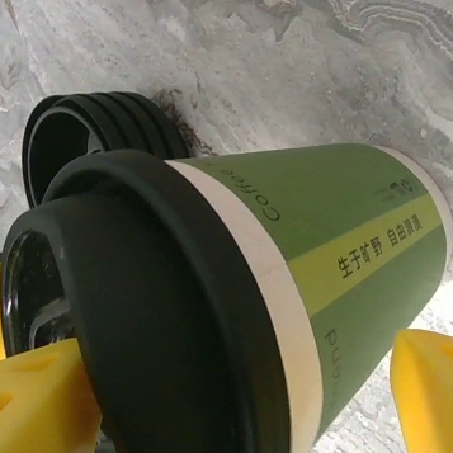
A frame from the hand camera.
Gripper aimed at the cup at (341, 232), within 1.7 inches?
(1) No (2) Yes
2
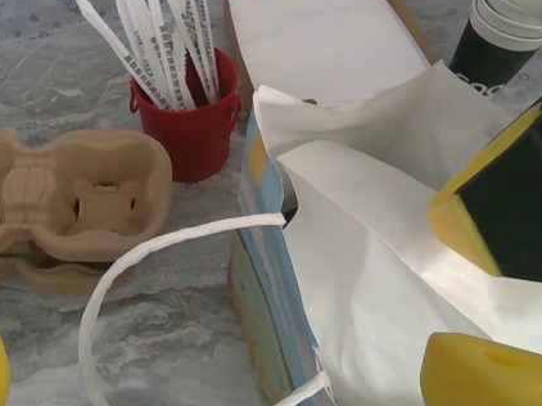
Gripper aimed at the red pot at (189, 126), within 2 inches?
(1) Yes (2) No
2
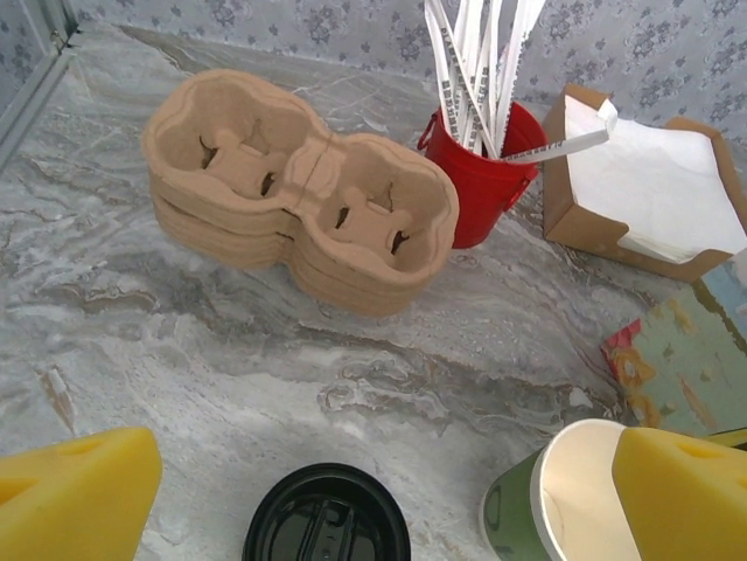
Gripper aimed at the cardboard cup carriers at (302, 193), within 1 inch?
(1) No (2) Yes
1
